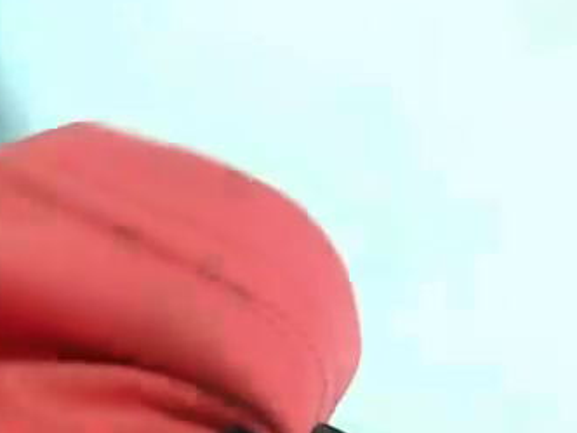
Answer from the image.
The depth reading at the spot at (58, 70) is 19.8 inches.
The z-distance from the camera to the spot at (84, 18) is 19.1 inches.
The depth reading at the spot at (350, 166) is 18.9 inches.
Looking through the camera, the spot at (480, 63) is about 17.3 inches away.
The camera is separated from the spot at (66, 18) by 19.2 inches.
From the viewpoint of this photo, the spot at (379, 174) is 18.8 inches away.
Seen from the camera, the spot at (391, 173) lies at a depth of 18.7 inches.
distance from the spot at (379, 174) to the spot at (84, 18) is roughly 7.7 inches
